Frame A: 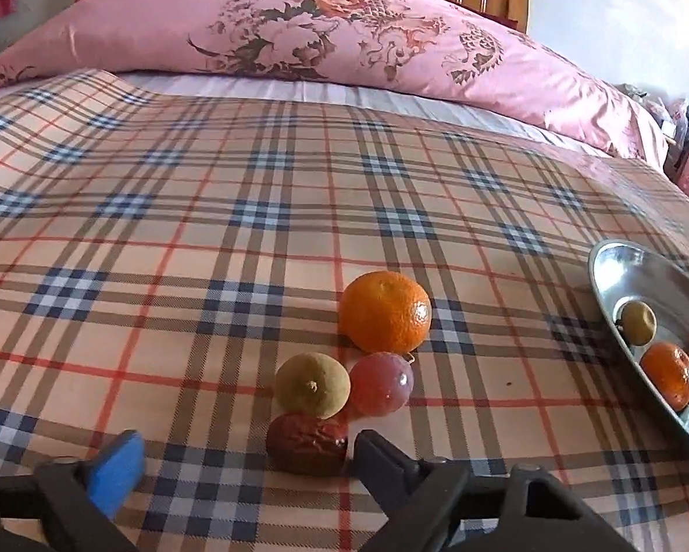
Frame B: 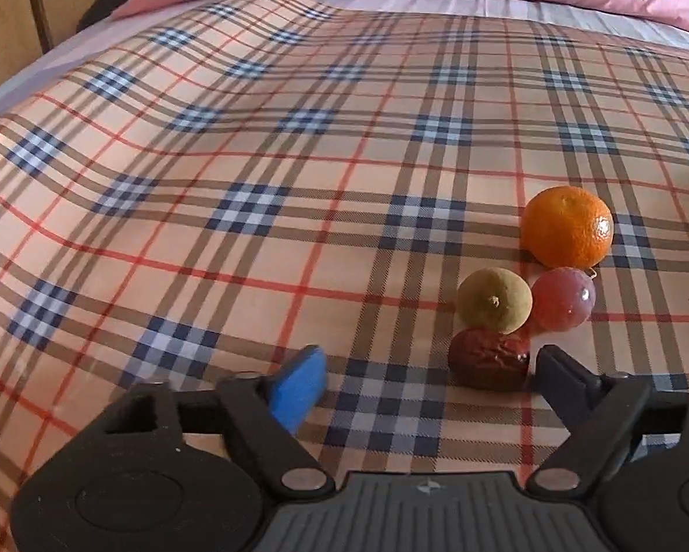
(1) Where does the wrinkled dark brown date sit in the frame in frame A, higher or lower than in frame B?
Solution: lower
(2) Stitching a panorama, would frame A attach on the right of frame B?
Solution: yes
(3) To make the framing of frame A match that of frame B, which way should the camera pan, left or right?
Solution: left
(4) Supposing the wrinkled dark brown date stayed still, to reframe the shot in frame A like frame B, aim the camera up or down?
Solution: down
